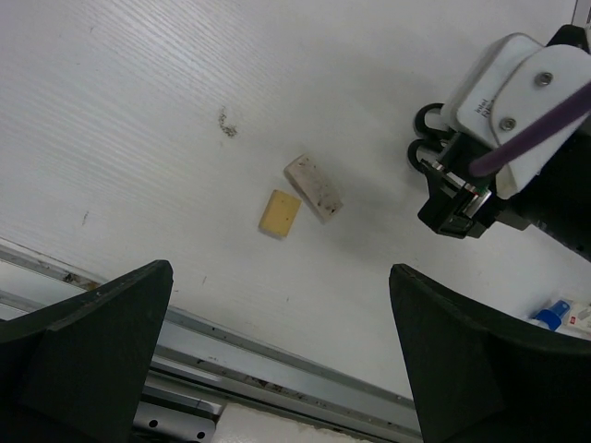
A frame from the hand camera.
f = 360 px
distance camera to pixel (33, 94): 23cm
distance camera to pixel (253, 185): 28cm
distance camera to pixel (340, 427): 35cm
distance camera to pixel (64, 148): 23cm
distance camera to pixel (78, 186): 24cm
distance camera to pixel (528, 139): 13cm
